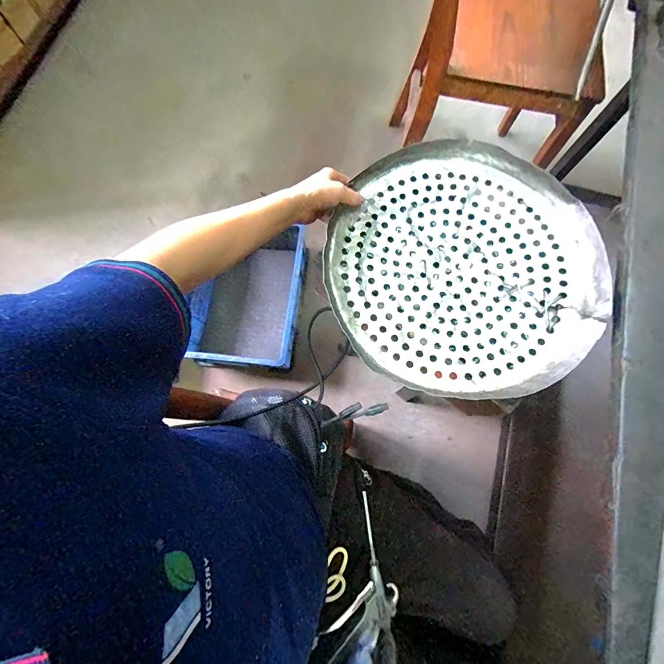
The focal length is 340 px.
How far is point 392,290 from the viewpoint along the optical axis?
503 millimetres

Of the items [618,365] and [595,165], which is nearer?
[618,365]

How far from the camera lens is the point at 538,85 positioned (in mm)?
738

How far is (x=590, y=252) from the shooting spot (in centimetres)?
48.6

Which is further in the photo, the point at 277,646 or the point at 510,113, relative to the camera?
the point at 510,113

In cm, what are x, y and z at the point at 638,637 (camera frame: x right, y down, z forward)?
(30.8, 30.8, 35.1)

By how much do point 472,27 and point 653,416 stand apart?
2.666 ft

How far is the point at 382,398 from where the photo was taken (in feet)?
3.306

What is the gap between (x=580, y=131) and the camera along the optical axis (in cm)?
86.4

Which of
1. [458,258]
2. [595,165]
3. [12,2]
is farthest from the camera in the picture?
[12,2]

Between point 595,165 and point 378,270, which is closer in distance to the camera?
point 378,270

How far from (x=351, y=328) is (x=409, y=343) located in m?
0.084

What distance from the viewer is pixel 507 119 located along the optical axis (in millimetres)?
1184

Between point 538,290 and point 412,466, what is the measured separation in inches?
24.92

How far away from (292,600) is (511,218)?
58.0cm

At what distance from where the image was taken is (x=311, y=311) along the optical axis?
1001 mm

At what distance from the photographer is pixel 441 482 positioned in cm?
92.8

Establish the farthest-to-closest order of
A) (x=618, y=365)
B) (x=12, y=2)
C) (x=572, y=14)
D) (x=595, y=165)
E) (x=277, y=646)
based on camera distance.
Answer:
(x=12, y=2) > (x=595, y=165) > (x=572, y=14) > (x=618, y=365) > (x=277, y=646)

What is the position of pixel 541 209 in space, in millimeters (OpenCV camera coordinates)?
(318, -187, 522)

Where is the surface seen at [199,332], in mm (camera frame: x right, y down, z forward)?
(-390, 1, 1008)

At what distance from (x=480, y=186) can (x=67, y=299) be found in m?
0.554

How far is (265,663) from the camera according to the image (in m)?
0.317

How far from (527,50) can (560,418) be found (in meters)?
0.860
